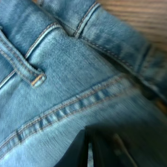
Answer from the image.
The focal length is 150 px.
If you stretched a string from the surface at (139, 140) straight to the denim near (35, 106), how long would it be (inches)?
Just about 2.8 in.
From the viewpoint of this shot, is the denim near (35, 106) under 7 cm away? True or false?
false
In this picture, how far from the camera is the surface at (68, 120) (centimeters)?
The camera is 9.6 cm from the surface at (68, 120).
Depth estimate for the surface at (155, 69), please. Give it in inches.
Its depth is about 3.4 in.
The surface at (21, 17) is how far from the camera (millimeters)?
The depth is 106 mm.
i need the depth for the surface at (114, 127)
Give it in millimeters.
Close to 88 mm.
